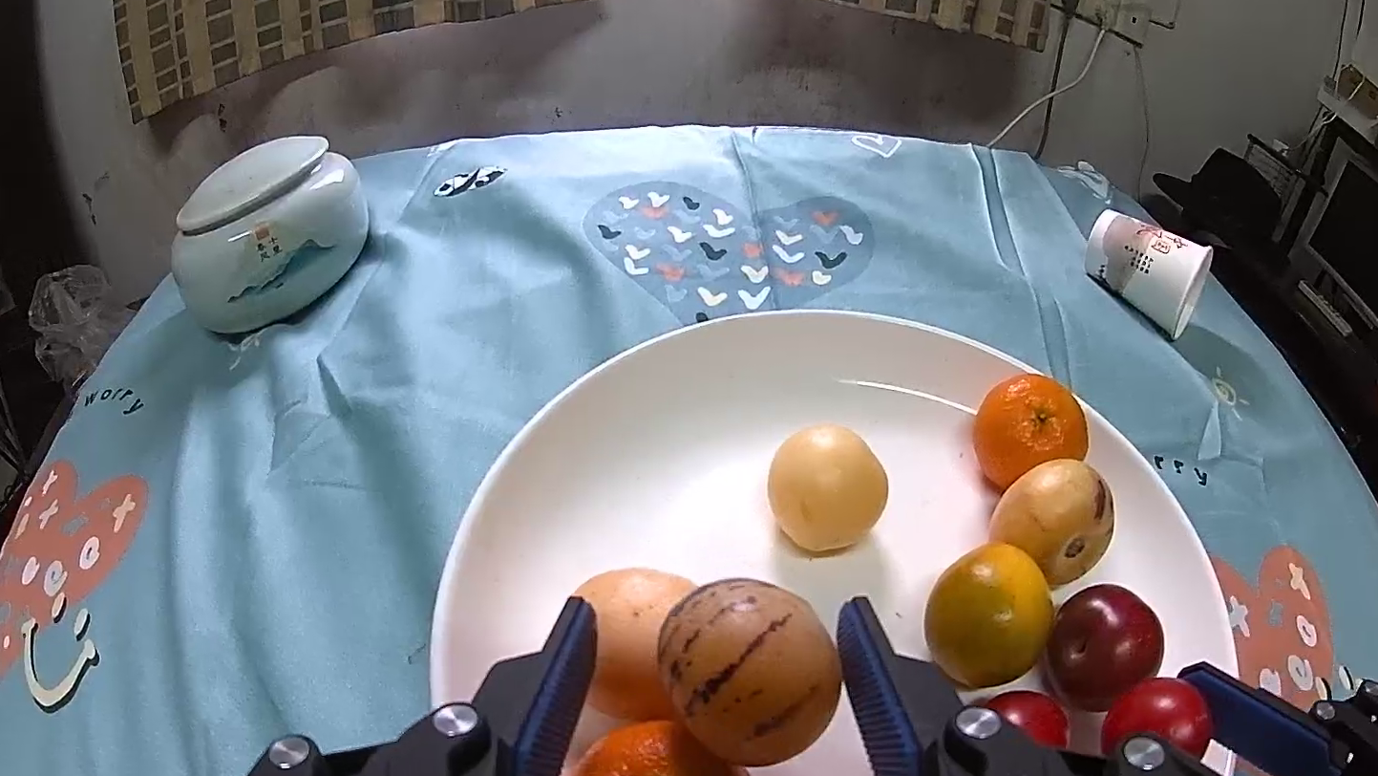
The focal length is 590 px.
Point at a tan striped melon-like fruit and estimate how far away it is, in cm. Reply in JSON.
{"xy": [749, 670], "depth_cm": 10.2}
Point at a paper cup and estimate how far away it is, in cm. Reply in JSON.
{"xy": [1150, 283], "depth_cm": 29.3}
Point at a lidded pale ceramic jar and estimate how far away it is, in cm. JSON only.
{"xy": [271, 249], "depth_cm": 23.3}
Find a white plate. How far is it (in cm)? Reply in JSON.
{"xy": [677, 445], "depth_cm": 21.0}
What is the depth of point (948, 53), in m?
0.74
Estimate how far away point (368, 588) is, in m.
0.17
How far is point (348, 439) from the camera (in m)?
0.21
